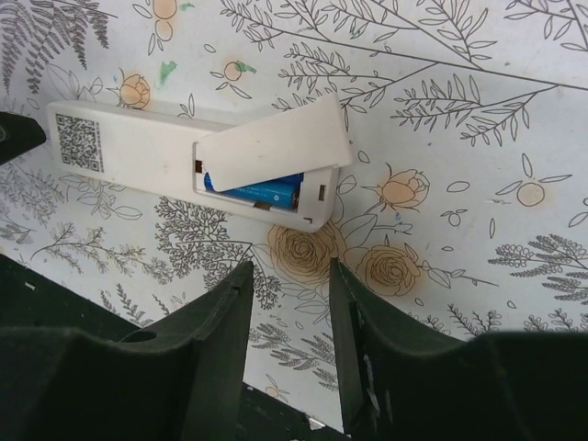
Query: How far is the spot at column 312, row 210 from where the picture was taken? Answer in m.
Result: 0.150 m.
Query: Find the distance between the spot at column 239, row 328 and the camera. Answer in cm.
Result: 11.2 cm.
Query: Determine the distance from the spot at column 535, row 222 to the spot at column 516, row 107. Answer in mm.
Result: 45 mm.
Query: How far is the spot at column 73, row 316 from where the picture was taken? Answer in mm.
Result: 277 mm.
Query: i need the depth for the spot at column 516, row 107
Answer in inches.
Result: 5.0 in.
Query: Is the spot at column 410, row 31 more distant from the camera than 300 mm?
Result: No.
